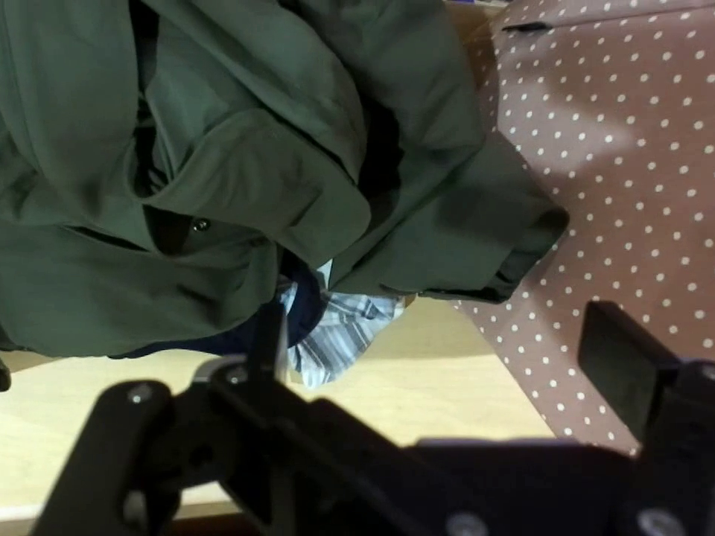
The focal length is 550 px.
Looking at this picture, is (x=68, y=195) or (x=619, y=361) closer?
(x=619, y=361)

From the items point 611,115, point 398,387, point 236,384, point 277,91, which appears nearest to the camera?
point 236,384

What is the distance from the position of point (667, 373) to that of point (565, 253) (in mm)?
265

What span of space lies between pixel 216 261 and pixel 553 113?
0.266m

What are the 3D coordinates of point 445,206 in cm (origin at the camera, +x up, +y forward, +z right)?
(4.2, 37.2, 5.9)

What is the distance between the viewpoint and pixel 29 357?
46.9 cm

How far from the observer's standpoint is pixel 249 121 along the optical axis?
0.292 metres

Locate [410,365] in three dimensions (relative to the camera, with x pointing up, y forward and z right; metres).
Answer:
(-0.102, 0.570, 0.054)

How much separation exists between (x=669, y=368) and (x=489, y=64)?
37.6 centimetres

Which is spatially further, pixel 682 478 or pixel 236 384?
pixel 236 384

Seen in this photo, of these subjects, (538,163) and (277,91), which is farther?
(538,163)

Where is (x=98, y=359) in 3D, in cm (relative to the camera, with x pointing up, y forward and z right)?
(-8.3, 48.6, -23.5)

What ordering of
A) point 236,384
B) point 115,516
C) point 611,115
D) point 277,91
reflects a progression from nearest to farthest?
point 115,516
point 236,384
point 277,91
point 611,115

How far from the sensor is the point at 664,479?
0.257 ft

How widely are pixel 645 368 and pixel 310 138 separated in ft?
0.712

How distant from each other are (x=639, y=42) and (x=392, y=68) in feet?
0.537

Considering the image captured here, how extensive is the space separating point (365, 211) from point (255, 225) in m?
0.074

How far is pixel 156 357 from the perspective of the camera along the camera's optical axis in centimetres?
49.7

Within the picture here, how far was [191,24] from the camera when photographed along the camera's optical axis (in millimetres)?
252

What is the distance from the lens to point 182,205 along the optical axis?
311 mm

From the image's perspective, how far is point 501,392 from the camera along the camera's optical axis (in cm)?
60.2

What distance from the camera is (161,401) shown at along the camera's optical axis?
10.4 cm

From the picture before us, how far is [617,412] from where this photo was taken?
14.3 centimetres
